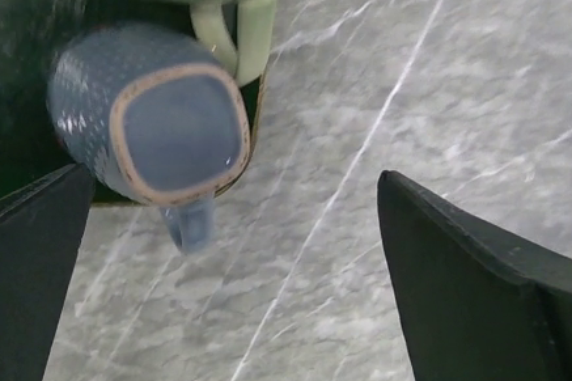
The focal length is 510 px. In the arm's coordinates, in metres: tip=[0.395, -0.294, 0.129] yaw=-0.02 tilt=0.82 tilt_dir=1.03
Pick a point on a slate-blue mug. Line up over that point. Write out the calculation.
Slate-blue mug: at (147, 109)
Going straight down, the gripper lands at: (211, 166)
Offset right in the image: about -0.019 m
Offset up in the image: about 0.020 m
Image right, in the arm's axes = (cos(yaw), sin(yaw)) = (cos(-0.02), sin(-0.02)) = (1.000, -0.020)
Image up, in the arm's axes = (-sin(yaw), cos(yaw)) = (0.020, 1.000)
Move = offset right * image right + offset up * image up = -0.019 * (1.000, -0.020) + 0.020 * (0.020, 1.000) = (-0.019, 0.020) m
Goal = tip + move = (0.395, -0.294) + (-0.019, 0.020) = (0.376, -0.274) m
Length of the move = sqrt((-0.019)^2 + 0.020^2) = 0.028 m
Lined up before moving (within 0.02 m)? 0.028 >= 0.02, so no
